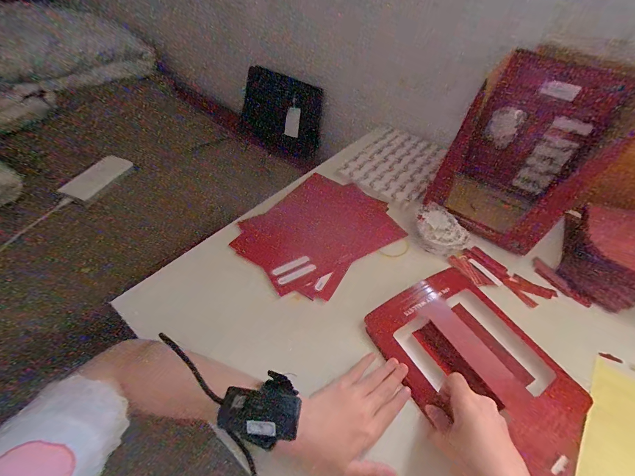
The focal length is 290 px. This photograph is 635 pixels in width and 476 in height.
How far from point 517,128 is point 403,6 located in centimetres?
33.2

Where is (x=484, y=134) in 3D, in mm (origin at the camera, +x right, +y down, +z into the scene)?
(349, -216, 608)

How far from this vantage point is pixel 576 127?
0.533 meters

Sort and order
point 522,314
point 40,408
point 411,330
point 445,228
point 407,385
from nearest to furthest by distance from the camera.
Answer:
point 40,408
point 407,385
point 411,330
point 522,314
point 445,228

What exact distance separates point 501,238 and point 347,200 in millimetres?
289

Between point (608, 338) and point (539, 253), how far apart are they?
154 millimetres

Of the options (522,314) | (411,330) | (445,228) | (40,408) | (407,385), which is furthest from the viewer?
(445,228)

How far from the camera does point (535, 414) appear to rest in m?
0.345

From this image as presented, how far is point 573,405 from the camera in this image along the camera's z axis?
35.1 cm

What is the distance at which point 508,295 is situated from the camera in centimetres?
46.1

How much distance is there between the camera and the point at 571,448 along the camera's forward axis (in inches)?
13.00

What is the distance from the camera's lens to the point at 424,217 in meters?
0.521

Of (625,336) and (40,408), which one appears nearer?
(40,408)

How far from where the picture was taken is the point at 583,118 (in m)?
0.524

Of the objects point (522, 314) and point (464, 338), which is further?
point (522, 314)

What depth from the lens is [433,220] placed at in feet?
1.694

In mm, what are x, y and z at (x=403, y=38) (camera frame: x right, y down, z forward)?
(184, -424, 620)

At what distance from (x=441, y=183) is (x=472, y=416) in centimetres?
44.2

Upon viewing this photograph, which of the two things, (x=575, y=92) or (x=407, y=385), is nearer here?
(x=407, y=385)

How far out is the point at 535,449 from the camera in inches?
12.85

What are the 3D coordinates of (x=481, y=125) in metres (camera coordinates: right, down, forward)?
(0.341, -0.234, 0.605)

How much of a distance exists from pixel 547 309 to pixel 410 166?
369 mm

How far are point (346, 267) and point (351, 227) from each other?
0.291 ft
